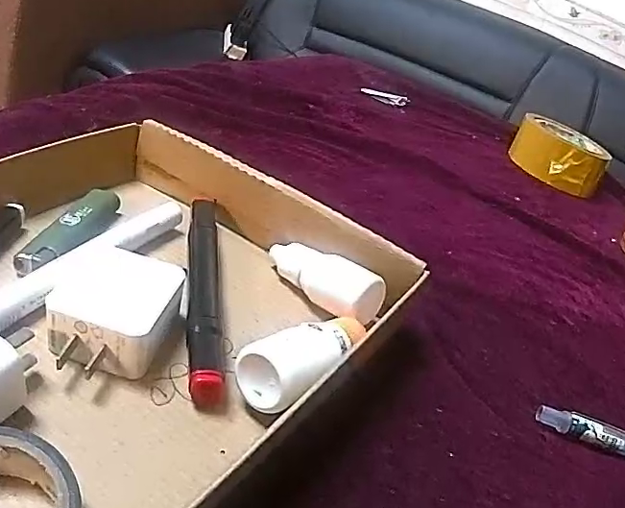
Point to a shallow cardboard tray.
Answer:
[304, 389]

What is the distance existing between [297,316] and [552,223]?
30.2 centimetres

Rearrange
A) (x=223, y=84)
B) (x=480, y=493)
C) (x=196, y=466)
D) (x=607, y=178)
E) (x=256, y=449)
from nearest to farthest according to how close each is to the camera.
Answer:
(x=256, y=449) < (x=196, y=466) < (x=480, y=493) < (x=223, y=84) < (x=607, y=178)

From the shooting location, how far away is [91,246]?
263 mm

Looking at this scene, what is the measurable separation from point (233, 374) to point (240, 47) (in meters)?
1.559

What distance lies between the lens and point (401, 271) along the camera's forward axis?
0.277 metres

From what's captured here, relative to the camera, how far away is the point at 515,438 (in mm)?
244

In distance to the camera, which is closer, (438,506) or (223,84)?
(438,506)

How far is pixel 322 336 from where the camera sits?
22.8 centimetres

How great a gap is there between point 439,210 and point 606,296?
0.139m

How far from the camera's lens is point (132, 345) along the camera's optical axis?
0.209m

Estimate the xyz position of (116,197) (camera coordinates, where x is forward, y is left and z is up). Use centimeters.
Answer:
(31.4, 10.7, 3.4)

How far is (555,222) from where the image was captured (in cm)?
48.6

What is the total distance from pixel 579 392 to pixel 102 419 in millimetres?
238

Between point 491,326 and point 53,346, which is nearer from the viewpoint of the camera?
point 53,346

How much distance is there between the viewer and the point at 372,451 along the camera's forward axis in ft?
0.717

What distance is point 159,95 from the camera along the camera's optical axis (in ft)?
1.585

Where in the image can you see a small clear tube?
(592,432)

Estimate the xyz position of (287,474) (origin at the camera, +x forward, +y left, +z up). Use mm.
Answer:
(199, 10, -78)
